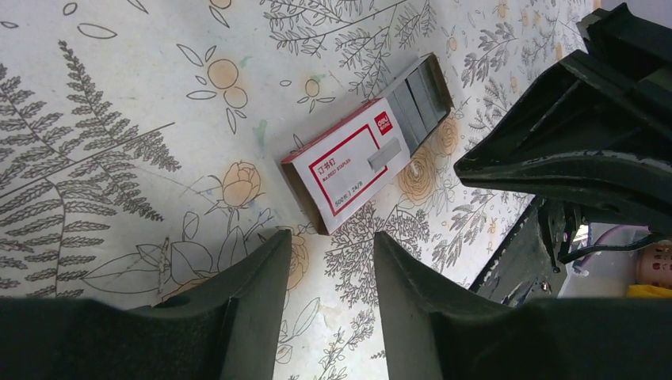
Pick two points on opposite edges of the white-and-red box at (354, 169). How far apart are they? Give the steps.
True span ≈ 3.9 cm
Endpoints: (328, 130), (372, 195)
Span in pixels = sqrt((372 - 328)^2 + (195 - 130)^2) = 78 px
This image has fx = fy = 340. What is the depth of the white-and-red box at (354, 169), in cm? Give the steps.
Depth = focal length * true span / span in pixels = 340 * 3.9 / 78 = 17.0 cm
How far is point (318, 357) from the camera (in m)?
0.165
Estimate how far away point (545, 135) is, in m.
0.173
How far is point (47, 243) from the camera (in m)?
0.099
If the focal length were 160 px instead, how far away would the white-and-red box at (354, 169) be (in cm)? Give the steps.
Depth = focal length * true span / span in pixels = 160 * 3.9 / 78 = 8.0 cm
